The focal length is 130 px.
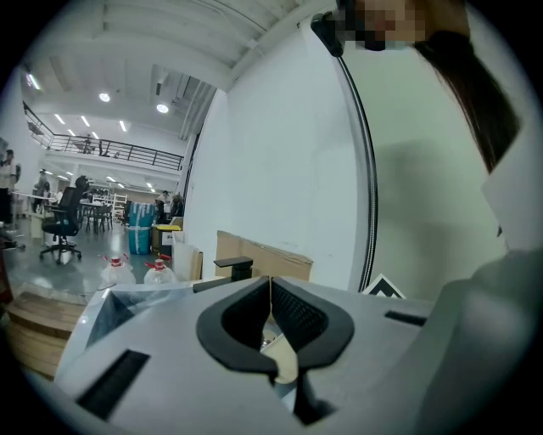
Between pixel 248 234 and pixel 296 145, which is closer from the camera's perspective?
pixel 296 145

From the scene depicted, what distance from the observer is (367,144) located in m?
0.385

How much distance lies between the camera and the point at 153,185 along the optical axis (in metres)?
4.111

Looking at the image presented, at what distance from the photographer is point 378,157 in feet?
1.196

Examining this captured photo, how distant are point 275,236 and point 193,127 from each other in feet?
21.068

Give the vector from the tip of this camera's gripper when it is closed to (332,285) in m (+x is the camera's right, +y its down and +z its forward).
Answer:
(0.126, 0.096, 0.131)

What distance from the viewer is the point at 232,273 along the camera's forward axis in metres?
0.329

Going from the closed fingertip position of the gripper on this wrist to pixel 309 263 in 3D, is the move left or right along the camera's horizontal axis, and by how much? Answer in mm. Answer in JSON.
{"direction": "right", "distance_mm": 84}

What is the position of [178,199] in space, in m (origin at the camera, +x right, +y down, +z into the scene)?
(-2.880, -0.519, 3.507)

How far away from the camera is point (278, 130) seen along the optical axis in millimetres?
452

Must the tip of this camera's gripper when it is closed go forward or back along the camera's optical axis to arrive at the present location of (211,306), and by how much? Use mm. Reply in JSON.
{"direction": "back", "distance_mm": 48}

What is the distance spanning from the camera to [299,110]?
0.376m

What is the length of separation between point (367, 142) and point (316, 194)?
0.363 metres

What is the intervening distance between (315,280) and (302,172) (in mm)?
285

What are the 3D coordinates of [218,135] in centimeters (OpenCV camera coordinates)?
(-52.6, -81.7, 112.6)

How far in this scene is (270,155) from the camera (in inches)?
18.69

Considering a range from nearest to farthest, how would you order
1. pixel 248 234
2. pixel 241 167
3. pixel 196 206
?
pixel 248 234
pixel 241 167
pixel 196 206

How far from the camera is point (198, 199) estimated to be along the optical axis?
1.357 metres

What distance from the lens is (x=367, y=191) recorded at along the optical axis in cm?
38.2

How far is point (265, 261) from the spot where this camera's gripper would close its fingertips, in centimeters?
30.3

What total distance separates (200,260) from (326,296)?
119.7 centimetres

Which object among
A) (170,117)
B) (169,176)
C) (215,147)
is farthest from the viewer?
(169,176)

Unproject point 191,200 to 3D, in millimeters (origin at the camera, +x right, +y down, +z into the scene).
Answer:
(-1147, -216, 1683)

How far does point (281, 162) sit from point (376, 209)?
0.368 metres

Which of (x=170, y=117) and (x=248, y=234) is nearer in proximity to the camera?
(x=248, y=234)

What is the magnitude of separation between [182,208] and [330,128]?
4348mm

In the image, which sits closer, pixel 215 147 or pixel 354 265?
pixel 354 265
